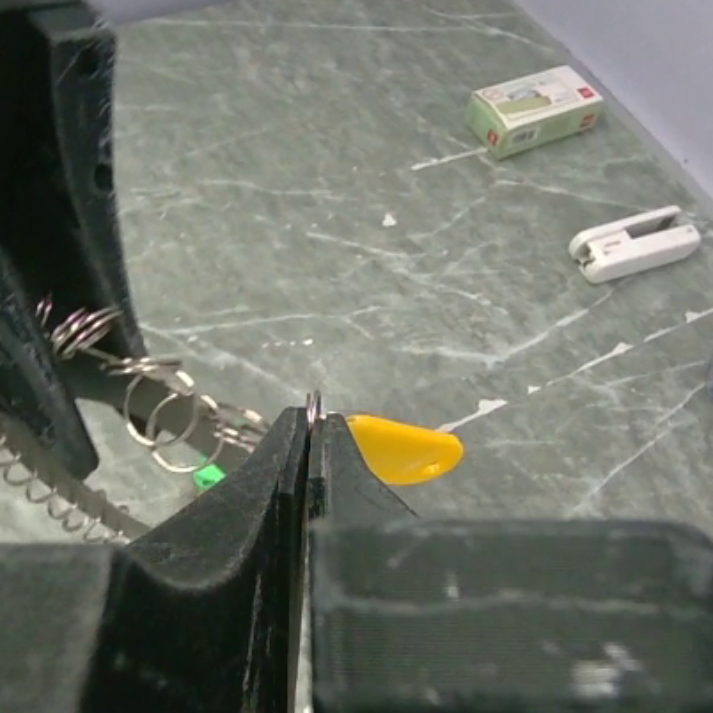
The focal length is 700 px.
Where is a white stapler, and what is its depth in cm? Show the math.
Position in the image: (641, 242)
Edges: (577, 260), (695, 227)
Size in pixels = sqrt((695 - 577)^2 + (260 - 227)^2) = 123 px
Physical size ≈ 10.1 cm
Distance = focal length * physical size / size in pixels = 700 * 10.1 / 123 = 57.5 cm
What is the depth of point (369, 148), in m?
0.617
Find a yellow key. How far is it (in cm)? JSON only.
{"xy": [405, 454], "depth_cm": 16.5}
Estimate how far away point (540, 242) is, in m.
0.576
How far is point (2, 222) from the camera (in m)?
0.212
